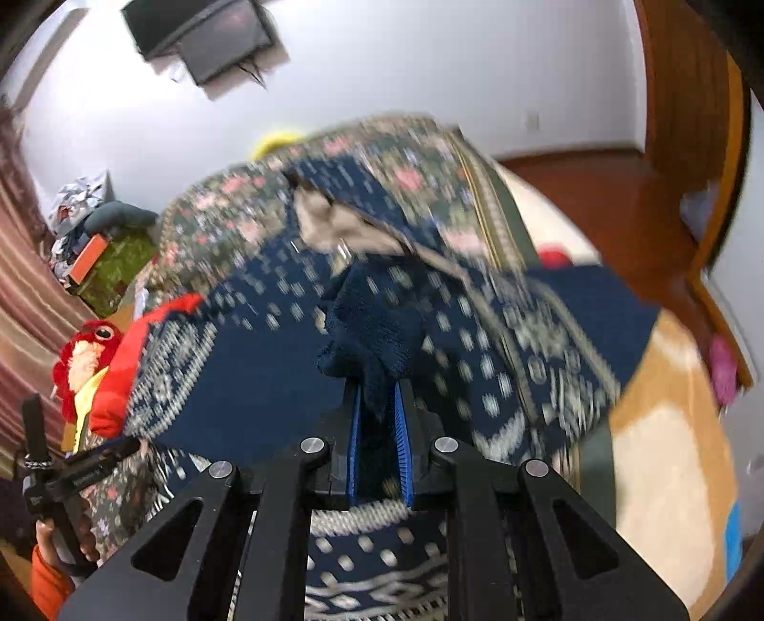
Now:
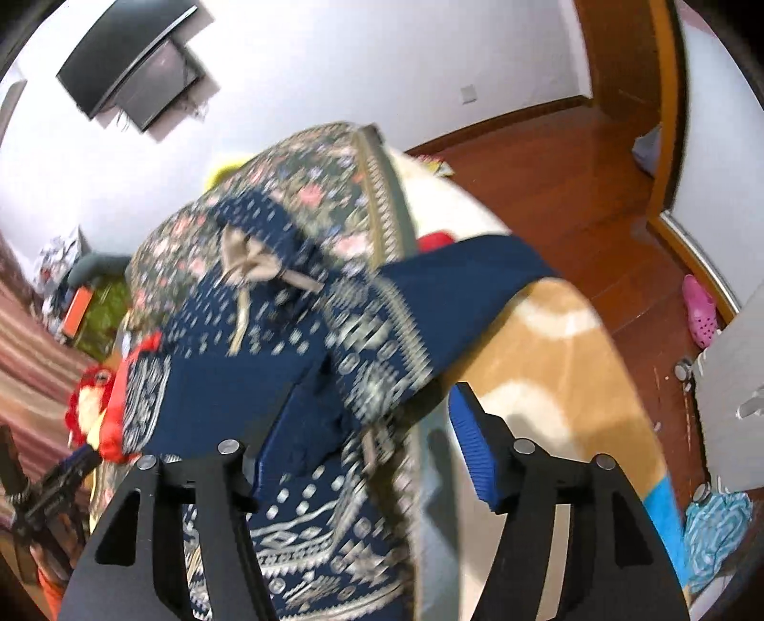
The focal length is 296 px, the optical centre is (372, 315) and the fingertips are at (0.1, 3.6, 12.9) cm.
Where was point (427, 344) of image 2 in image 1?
[607, 359]
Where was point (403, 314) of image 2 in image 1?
[574, 324]
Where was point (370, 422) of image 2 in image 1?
[577, 438]
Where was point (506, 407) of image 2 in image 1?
[659, 429]
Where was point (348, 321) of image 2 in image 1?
[524, 321]
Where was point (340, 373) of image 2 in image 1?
[533, 380]
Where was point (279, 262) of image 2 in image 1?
[403, 238]
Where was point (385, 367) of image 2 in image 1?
[577, 378]
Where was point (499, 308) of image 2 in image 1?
[647, 336]
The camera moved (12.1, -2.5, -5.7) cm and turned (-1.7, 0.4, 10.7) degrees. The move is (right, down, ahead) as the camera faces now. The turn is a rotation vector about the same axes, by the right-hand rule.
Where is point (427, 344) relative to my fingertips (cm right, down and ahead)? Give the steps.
Same point in image 1: (607, 359)
Lens distortion: too large to triangulate
Estimated depth ~ 21.0 cm
Right of the camera = (x - centre x) * depth / focal length = (427 - 372) * 21.0 / 296 = 3.9 cm
Down from the camera = (y - centre y) * depth / focal length = (344 - 315) * 21.0 / 296 = 2.1 cm
Offset = (right, down, depth) - fingertips = (3.9, 2.1, 21.0) - (0.1, 3.6, 12.9) = (3.8, -1.5, 8.1) cm
If I closed now, would that point be between the fingertips? no
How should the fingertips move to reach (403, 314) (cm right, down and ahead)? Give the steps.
Same point in image 1: (574, 324)
Lens distortion: too large to triangulate
Estimated depth ~ 23.9 cm
Right of the camera = (x - centre x) * depth / focal length = (403 - 372) * 23.9 / 296 = 2.5 cm
Down from the camera = (y - centre y) * depth / focal length = (314 - 315) * 23.9 / 296 = -0.1 cm
Offset = (right, down, depth) - fingertips = (2.5, -0.1, 23.9) - (0.1, 3.6, 12.9) = (2.4, -3.7, 11.0) cm
If I closed now, would that point be between the fingertips? no
